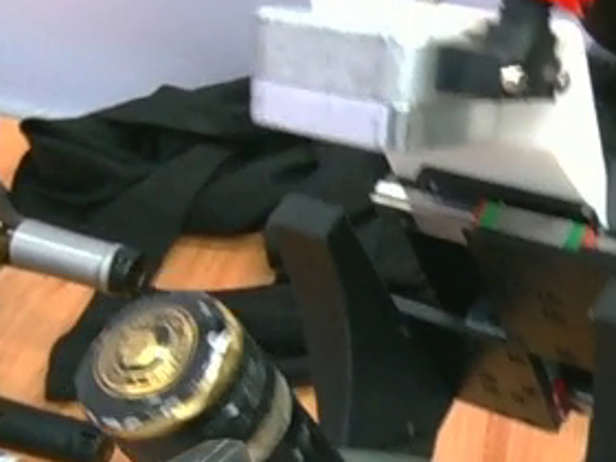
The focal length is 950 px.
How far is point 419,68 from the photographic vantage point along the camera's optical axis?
182mm

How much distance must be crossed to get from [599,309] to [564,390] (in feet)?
0.26

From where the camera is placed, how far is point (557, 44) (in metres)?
0.19

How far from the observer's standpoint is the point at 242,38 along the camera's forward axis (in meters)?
0.91

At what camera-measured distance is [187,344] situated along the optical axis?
0.538 feet

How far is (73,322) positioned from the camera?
2.475 feet

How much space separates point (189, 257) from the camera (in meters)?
0.81

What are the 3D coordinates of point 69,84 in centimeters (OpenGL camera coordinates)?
(-21.9, 13.6, -100.3)

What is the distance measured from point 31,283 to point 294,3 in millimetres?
322

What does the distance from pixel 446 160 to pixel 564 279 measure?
0.131 feet

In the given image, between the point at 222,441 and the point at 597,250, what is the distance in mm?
100

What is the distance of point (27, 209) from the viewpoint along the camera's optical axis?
2.741ft

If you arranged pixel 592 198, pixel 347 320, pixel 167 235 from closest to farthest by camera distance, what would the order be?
1. pixel 592 198
2. pixel 347 320
3. pixel 167 235

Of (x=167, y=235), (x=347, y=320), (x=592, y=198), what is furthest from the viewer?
(x=167, y=235)

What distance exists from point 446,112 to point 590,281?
52mm

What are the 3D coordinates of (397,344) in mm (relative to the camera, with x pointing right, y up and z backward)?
(26, -32, -270)

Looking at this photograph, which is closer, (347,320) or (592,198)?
(592,198)

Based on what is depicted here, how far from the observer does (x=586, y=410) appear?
0.27 m

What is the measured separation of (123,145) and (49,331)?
0.538 feet

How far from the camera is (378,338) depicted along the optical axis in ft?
0.86

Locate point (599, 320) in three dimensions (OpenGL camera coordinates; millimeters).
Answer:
(62, -19, -194)
